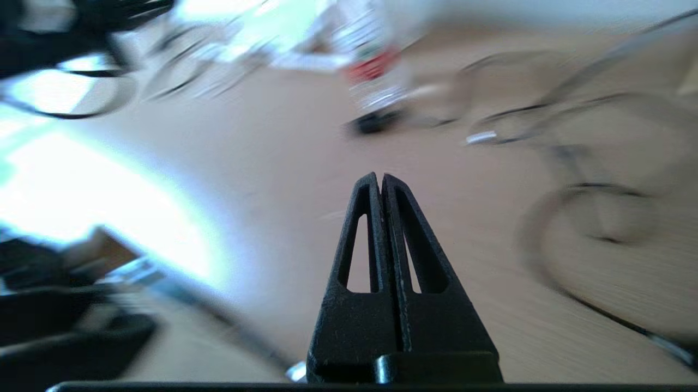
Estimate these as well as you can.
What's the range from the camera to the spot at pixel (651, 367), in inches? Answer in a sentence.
It's 10.9 in away.

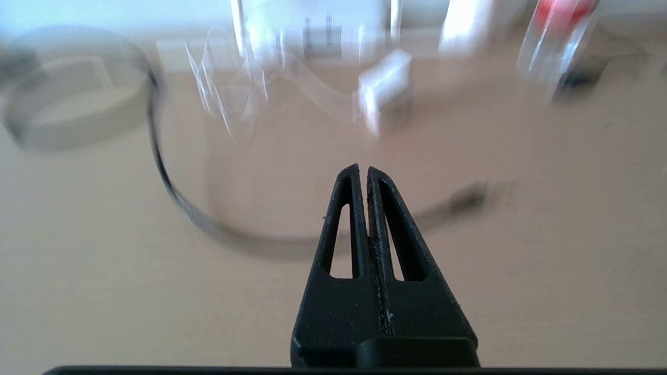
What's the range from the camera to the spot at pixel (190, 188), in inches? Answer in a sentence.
It's 14.8 in away.

